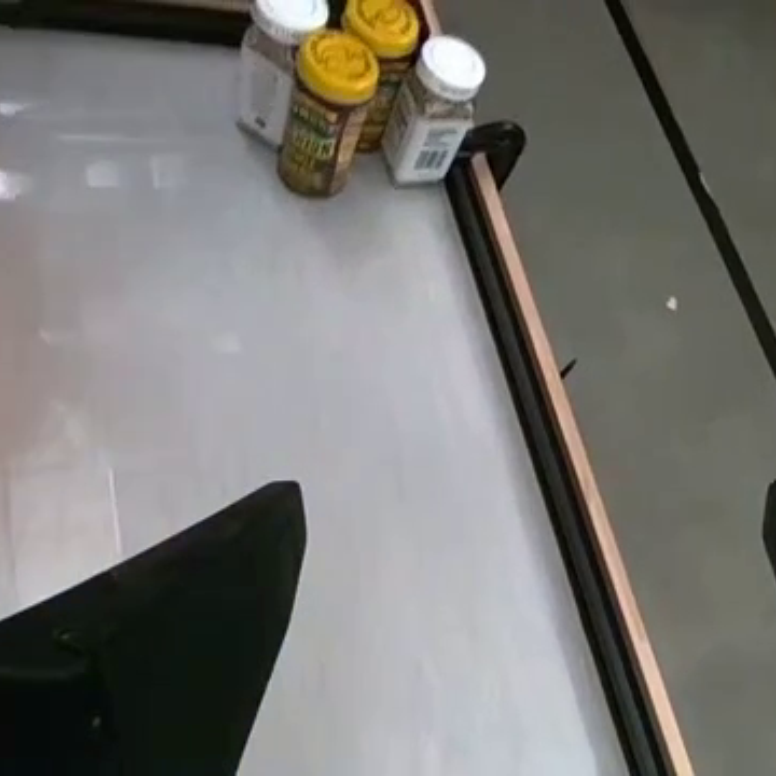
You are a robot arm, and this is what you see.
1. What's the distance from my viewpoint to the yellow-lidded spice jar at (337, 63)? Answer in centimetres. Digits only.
42.4
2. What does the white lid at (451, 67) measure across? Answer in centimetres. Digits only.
4.4
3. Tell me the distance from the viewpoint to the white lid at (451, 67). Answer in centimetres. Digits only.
46.0
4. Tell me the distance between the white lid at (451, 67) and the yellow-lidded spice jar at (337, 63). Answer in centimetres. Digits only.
7.9
